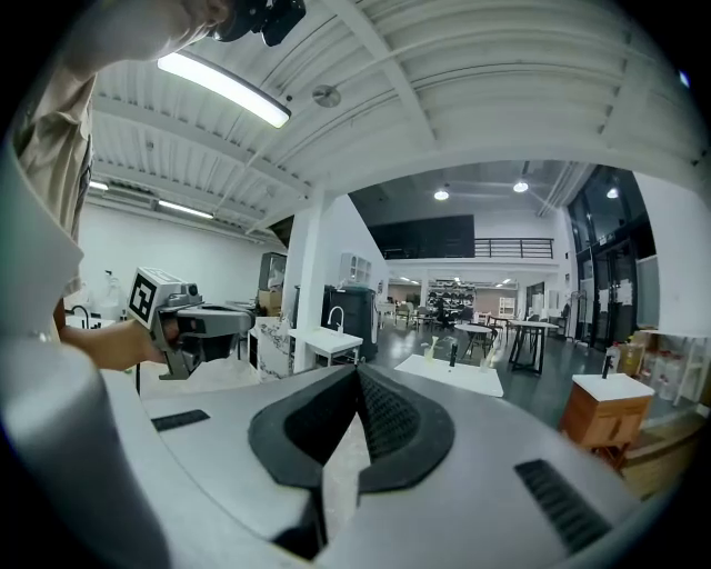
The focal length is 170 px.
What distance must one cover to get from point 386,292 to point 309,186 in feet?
14.339

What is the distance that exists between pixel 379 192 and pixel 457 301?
6.118m

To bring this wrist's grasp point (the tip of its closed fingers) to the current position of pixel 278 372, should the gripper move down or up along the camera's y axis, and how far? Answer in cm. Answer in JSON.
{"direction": "down", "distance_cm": 116.3}

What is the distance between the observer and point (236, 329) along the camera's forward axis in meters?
0.194

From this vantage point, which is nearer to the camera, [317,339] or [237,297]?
[317,339]

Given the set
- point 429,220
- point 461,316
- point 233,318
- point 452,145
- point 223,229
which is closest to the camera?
point 233,318

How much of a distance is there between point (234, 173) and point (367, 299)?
2.827 meters

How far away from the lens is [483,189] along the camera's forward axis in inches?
217.95

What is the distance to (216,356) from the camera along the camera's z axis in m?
0.212

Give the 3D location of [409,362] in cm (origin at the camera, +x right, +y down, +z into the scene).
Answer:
(40.8, 65.4, 125.2)

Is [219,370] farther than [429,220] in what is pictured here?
No

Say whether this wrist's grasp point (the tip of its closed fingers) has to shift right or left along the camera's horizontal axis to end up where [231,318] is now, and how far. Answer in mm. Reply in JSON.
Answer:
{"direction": "left", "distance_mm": 163}

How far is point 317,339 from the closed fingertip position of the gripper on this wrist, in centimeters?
165.2

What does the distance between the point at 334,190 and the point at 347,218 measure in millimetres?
1861

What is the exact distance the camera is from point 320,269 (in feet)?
7.080

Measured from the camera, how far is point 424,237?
24.840 ft

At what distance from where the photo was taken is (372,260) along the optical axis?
5029 mm

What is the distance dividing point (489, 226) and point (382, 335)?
626.5cm

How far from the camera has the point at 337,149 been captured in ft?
5.433

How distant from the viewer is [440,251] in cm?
709.1

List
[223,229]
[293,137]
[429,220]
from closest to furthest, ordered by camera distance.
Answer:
[293,137]
[223,229]
[429,220]

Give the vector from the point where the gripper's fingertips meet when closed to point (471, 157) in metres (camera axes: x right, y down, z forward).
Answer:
(1.083, -1.249, 1.095)

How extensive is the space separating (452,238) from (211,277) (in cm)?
888.6

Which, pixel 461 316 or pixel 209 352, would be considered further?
pixel 461 316

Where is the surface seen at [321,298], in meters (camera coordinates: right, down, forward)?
(-0.497, 0.216, 2.195)

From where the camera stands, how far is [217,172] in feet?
6.236

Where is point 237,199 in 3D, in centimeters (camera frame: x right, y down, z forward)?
(-249.4, -169.5, 278.9)
